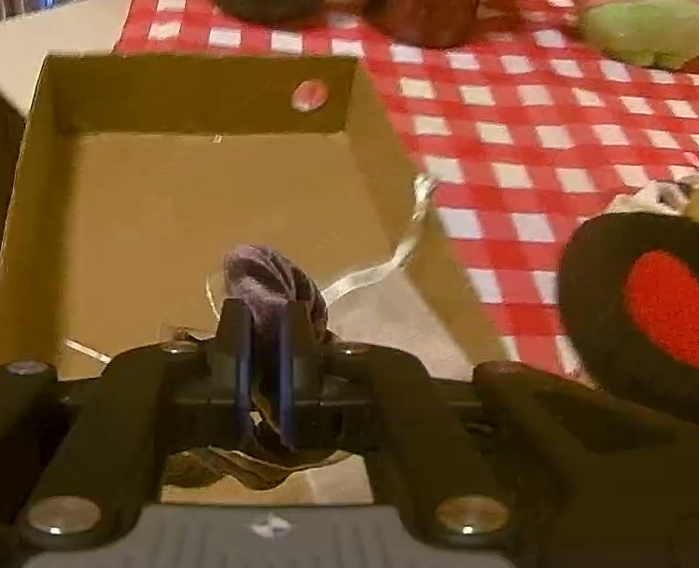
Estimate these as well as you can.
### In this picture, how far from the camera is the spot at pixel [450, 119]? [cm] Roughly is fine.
54 cm from the camera.

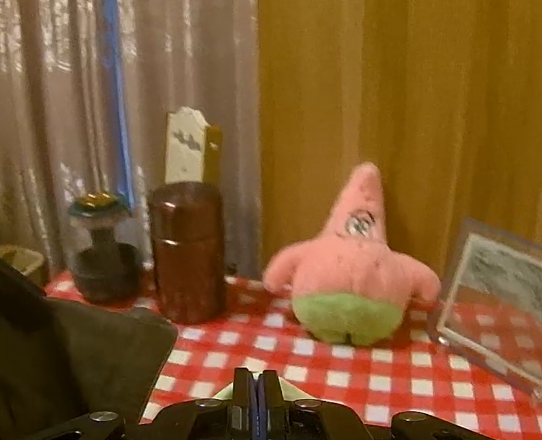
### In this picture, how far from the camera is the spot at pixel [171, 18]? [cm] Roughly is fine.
155 cm from the camera.

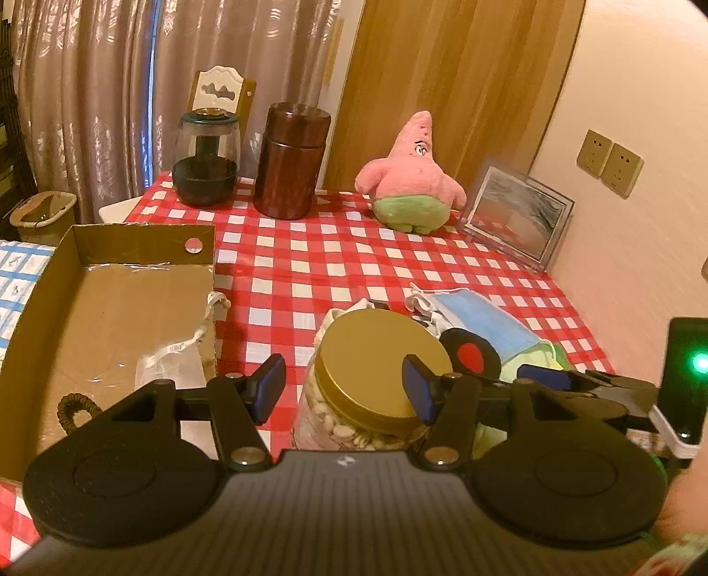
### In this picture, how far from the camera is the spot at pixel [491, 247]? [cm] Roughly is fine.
66 cm from the camera.

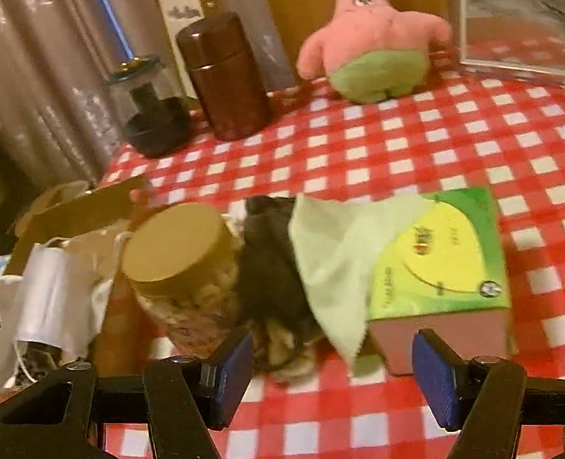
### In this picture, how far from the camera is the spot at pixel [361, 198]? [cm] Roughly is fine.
54 cm from the camera.

